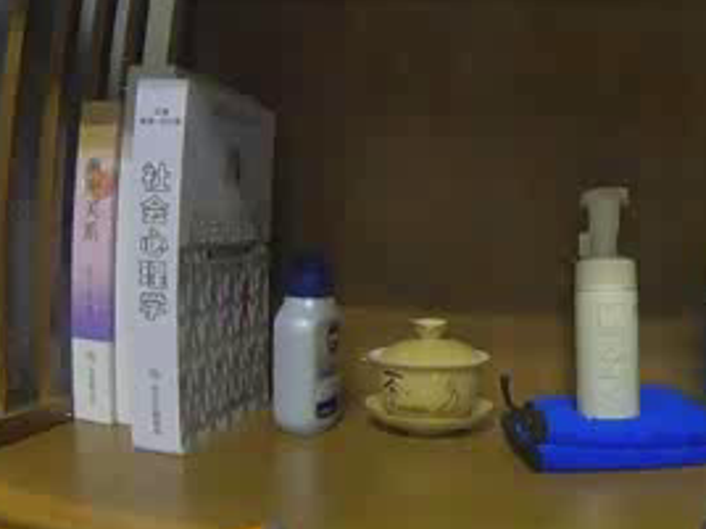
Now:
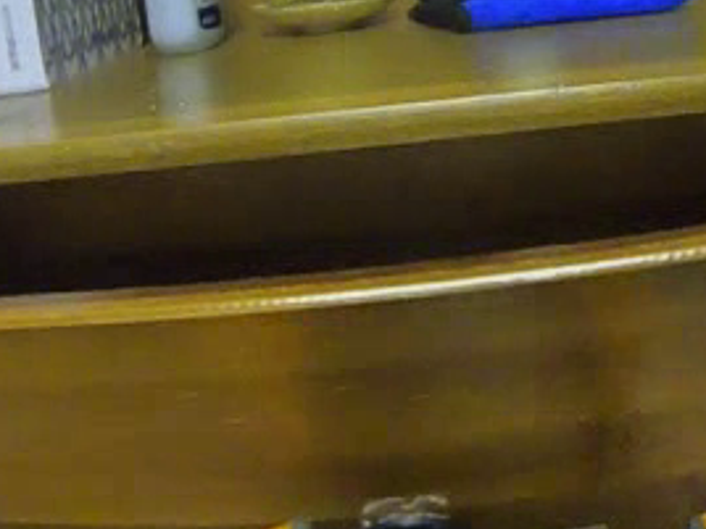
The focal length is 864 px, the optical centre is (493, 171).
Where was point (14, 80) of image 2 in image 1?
[154, 441]
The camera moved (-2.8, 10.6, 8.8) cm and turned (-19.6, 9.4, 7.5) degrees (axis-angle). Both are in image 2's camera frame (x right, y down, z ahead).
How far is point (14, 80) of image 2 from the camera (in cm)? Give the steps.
Match in image 1: (154, 441)
Lens distortion: too large to triangulate
Depth ≈ 37.2 cm
